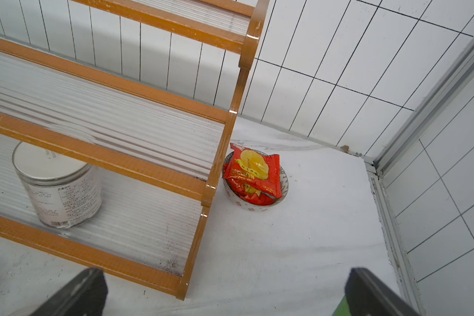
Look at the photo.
claw tip to the bowl at <242, 204> distance: 32 cm
the white-lidded jar at <62, 182> z-depth: 29 cm
gripper lateral delta to the white-lidded jar at <62, 182>: Left by 19 cm
